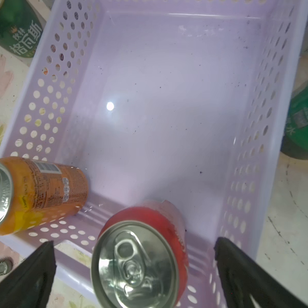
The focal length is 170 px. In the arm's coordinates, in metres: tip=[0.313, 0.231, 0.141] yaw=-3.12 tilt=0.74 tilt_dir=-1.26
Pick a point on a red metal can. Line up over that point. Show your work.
Red metal can: at (140, 261)
Going straight down, the gripper lands at: (139, 244)
Gap right in the image: about 0.001 m
Gap up in the image: about -0.009 m
Image right, in the arm's axes = (cos(yaw), sin(yaw)) = (cos(-3.12), sin(-3.12)) = (-1.000, -0.022)
Image up, in the arm's axes = (-sin(yaw), cos(yaw)) = (0.022, -1.000)
Move = gap right * image right + gap up * image up = 0.001 * (-1.000, -0.022) + (-0.009) * (0.022, -1.000) = (-0.001, 0.009) m
New position = tip + move = (0.313, 0.231) + (-0.001, 0.009) = (0.312, 0.240) m
Distance to move = sqrt((-0.001)^2 + 0.009^2) = 0.009 m
Lined up before the move (within 0.02 m)? 0.009 < 0.02, so yes
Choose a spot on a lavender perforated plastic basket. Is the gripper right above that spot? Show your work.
Lavender perforated plastic basket: at (156, 93)
Going straight down, the gripper lands at: (139, 244)
Gap right in the image: about -0.001 m
Gap up in the image: about 0.157 m
Image right, in the arm's axes = (cos(yaw), sin(yaw)) = (cos(-3.12), sin(-3.12)) = (-1.000, -0.022)
Image up, in the arm's axes = (-sin(yaw), cos(yaw)) = (0.022, -1.000)
Move = gap right * image right + gap up * image up = -0.001 * (-1.000, -0.022) + 0.157 * (0.022, -1.000) = (0.004, -0.157) m
New position = tip + move = (0.313, 0.231) + (0.004, -0.157) = (0.317, 0.074) m
Distance to move = sqrt(0.004^2 + (-0.157)^2) = 0.157 m
Lined up (within 0.02 m)? 0.157 >= 0.02, so no
